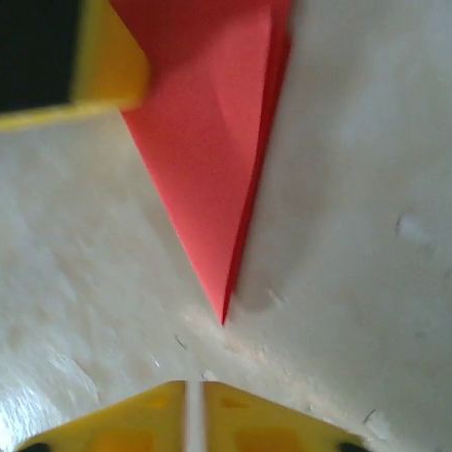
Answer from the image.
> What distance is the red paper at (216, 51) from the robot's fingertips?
about 112 mm
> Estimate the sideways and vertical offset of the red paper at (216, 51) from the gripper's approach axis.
right by 8 mm, then up by 74 mm
